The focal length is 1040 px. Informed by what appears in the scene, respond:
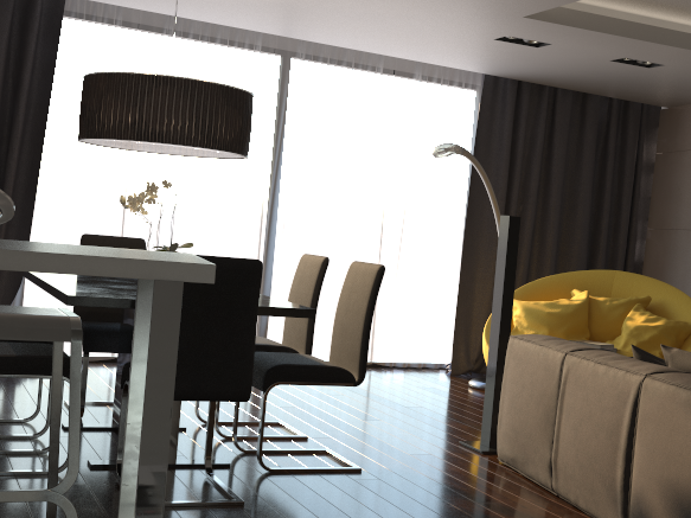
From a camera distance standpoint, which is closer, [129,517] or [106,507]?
[129,517]

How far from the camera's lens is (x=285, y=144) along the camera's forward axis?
823 centimetres

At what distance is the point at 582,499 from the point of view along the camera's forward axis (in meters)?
4.34

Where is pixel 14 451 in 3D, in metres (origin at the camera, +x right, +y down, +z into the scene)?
(-1.45, 0.84, 4.61)

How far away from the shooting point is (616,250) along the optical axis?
9.45 m

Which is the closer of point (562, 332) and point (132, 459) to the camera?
point (132, 459)

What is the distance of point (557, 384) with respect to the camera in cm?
466

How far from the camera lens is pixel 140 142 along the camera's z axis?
15.0ft

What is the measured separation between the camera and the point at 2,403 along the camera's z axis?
577 centimetres

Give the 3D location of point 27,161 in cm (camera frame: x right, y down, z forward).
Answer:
(-218, -67, 718)

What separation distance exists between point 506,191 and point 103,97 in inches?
189

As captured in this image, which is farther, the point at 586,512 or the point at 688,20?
the point at 688,20

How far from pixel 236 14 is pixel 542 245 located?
3572mm

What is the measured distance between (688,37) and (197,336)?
434 centimetres

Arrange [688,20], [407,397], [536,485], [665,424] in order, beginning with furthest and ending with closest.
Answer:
1. [407,397]
2. [688,20]
3. [536,485]
4. [665,424]

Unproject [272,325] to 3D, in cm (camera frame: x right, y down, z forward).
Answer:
(-58, 53, 828)

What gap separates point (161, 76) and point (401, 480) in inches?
82.6

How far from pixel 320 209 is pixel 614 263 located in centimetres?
290

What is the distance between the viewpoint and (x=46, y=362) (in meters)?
4.27

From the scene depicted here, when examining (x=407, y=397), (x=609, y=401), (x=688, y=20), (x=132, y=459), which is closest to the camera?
(x=132, y=459)

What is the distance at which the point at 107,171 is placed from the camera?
7581 mm

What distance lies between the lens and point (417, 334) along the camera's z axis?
29.3 ft

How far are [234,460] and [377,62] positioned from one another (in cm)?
454
